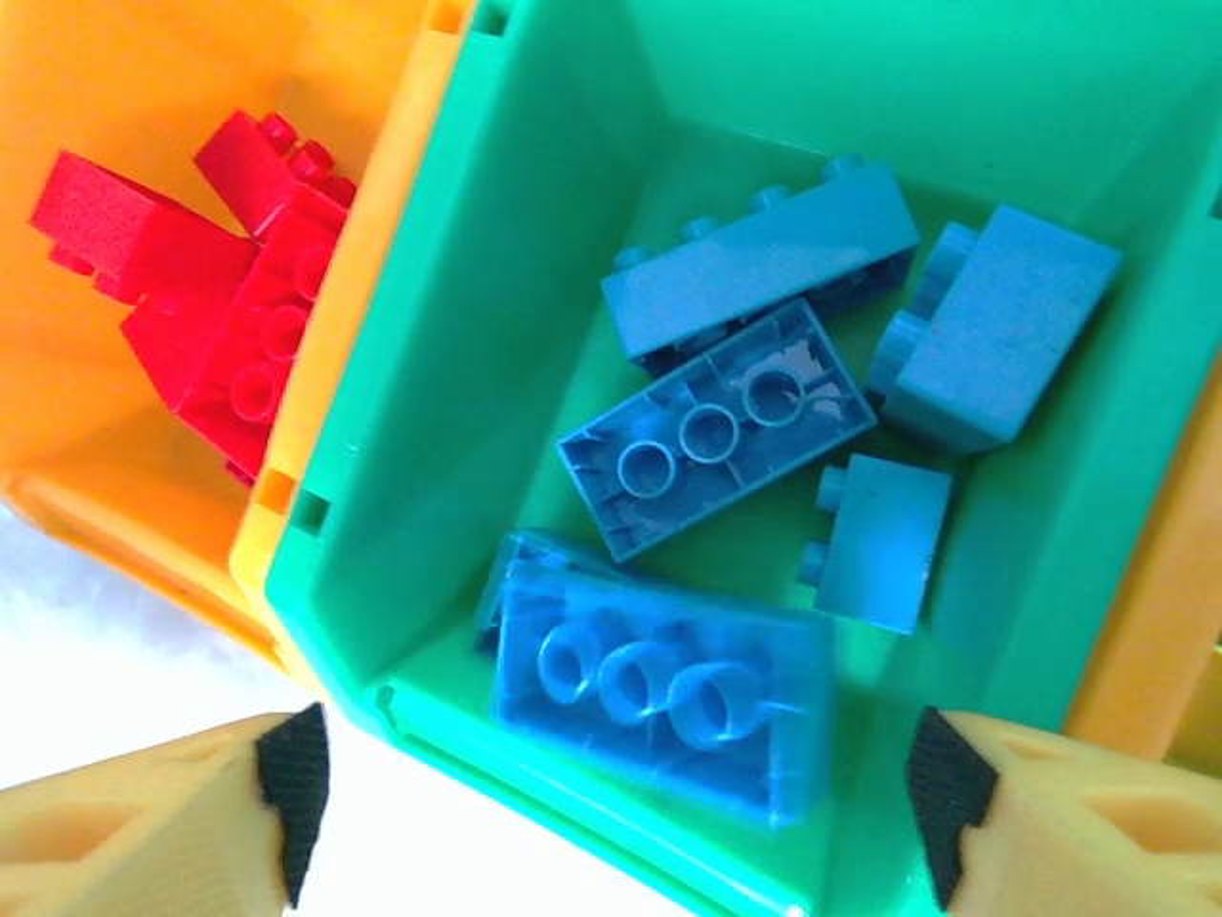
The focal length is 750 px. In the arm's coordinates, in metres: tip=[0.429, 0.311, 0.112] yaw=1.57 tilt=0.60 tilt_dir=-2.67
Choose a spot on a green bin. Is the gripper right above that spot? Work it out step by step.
Green bin: at (554, 191)
Where the gripper would land: (688, 679)
Offset right in the picture ≈ -0.028 m
Offset up in the picture ≈ 0.097 m
Picture right, in the arm's axes = (cos(yaw), sin(yaw)) = (cos(1.57), sin(1.57)) = (0.001, 1.000)
Picture up, in the arm's axes = (-sin(yaw), cos(yaw)) = (-1.000, 0.001)
Move = offset right × picture right + offset up × picture up = -0.028 × (0.001, 1.000) + 0.097 × (-1.000, 0.001) = (-0.097, -0.028) m
Target = tip + move = (0.429, 0.311) + (-0.097, -0.028) = (0.332, 0.283) m
Length of the move = √((-0.097)² + (-0.028)²) = 0.101 m
Lined up (within 0.02 m)? 0.101 ≥ 0.02, so no
